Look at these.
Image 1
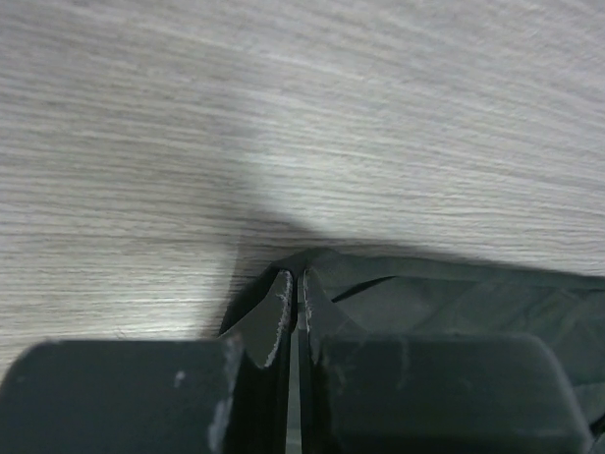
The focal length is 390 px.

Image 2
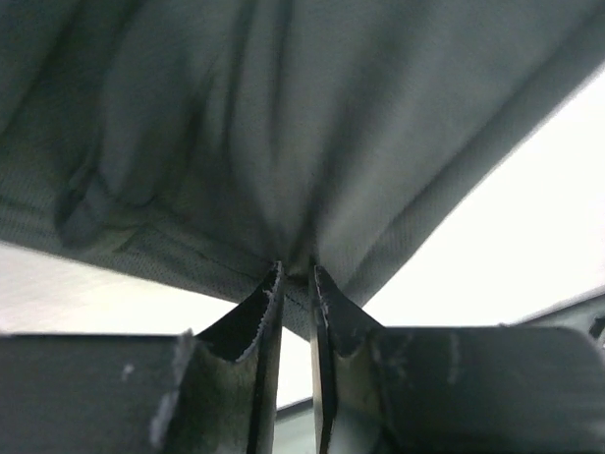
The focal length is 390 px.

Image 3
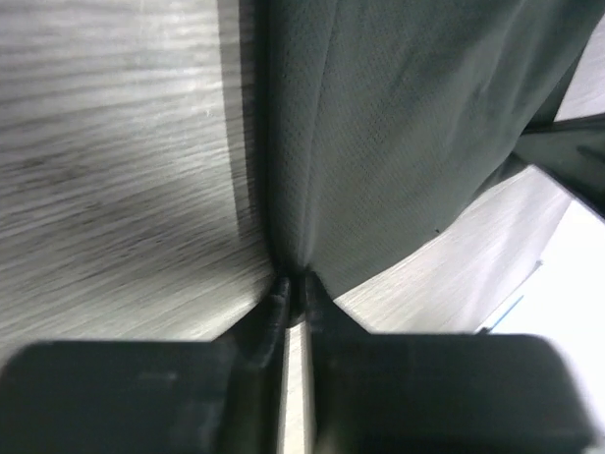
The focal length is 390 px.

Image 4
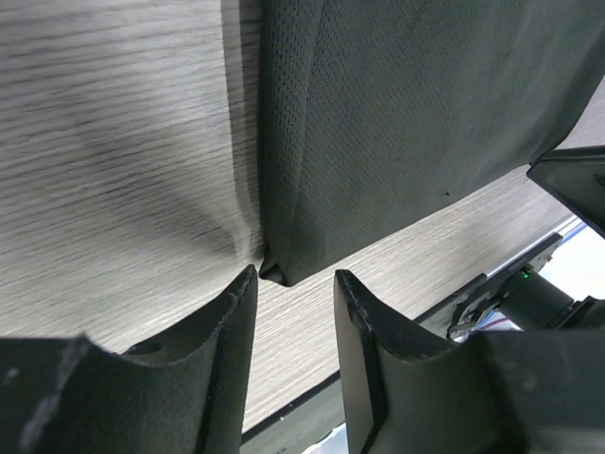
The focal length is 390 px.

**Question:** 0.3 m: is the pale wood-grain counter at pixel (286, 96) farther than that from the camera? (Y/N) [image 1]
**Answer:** N

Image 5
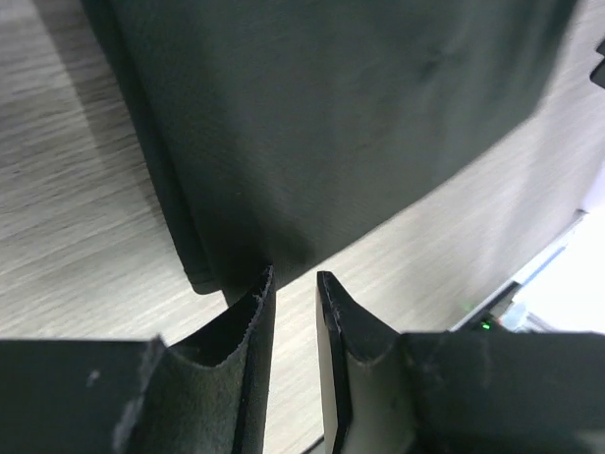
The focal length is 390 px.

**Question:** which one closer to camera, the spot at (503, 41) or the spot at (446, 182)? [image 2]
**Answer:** That's the spot at (503, 41).

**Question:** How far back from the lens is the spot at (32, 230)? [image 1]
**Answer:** Roughly 0.130 m from the viewpoint.

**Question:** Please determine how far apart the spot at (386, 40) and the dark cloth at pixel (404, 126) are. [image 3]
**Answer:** Looks like 0.037 m.

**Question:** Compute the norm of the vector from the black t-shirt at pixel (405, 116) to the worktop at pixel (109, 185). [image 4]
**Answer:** Roughly 0.110 m in a straight line.

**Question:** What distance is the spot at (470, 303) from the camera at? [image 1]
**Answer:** The camera is 0.224 m from the spot at (470, 303).

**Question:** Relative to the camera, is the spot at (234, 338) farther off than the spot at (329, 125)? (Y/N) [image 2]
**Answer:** N

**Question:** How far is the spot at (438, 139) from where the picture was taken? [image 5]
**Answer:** 0.216 m from the camera.

